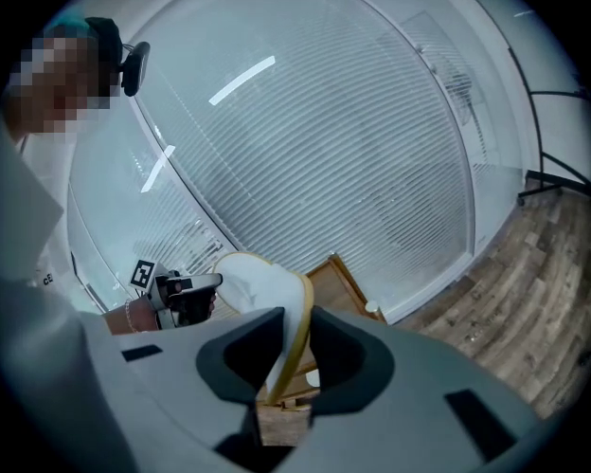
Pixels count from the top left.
- 300 millimeters — is the point at 280,233 closer than that to the camera?
(A) No (B) Yes
- (A)
- Find the difference in distance from the camera, the point at 213,192 versus the point at 277,109.
(A) 46 millimeters (B) 100 millimeters
- (B)
- More than 300 millimeters between the camera and the point at 368,186?
(A) Yes (B) No
- (A)
- How much extra depth does the point at 385,207 have over the point at 273,139?
(A) 81 millimeters (B) 172 millimeters
- (A)
- How far is the point at 182,161 from where the picture was taken?
(A) 780 millimeters (B) 121 millimeters (C) 225 millimeters (D) 419 millimeters
- (D)
- Based on this photo, what's the distance between the point at 277,109 and the point at 368,186?
(A) 408 millimeters (B) 201 millimeters
- (A)
